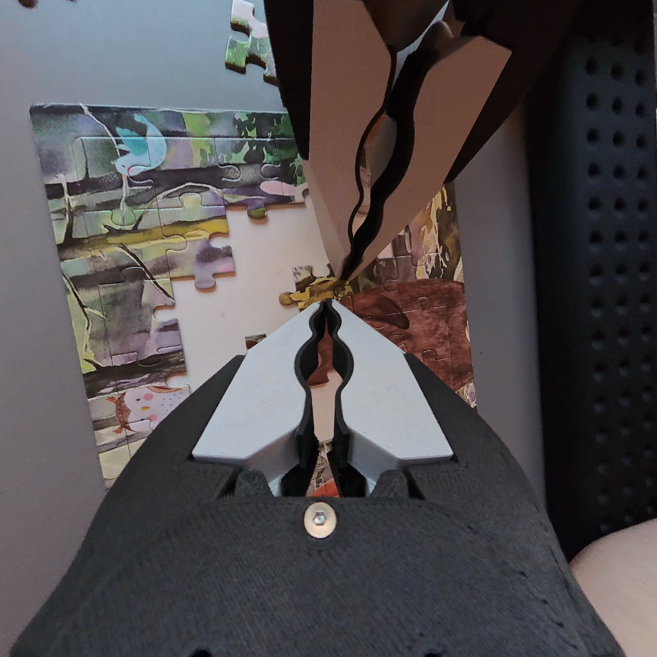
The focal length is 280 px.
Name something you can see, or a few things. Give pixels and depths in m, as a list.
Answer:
- grey table (142, 53): 0.133 m
- dark perforated panel (604, 213): 0.181 m
- part-built jigsaw puzzle (124, 248): 0.133 m

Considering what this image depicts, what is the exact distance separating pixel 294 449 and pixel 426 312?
132mm

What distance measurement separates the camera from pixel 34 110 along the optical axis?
0.12m

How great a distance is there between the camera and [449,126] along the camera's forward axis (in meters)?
0.10

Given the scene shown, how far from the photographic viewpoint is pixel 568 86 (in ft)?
0.56

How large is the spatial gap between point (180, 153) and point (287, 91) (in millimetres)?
80

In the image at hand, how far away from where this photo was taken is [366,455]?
0.225 feet

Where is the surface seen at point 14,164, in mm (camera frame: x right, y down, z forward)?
(-139, -73, 122)

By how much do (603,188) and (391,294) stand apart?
0.16 metres

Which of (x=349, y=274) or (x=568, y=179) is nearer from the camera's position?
(x=349, y=274)

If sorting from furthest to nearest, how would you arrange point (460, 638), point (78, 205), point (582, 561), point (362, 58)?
1. point (582, 561)
2. point (78, 205)
3. point (362, 58)
4. point (460, 638)

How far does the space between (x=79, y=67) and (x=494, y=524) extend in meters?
0.23

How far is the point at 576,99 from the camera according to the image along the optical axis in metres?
0.17

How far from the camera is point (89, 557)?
1.93 inches

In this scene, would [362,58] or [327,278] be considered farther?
[327,278]

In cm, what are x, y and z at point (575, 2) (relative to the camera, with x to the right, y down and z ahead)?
(7.1, -9.4, 7.9)

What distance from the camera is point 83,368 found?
131 millimetres

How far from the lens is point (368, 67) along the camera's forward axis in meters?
0.09
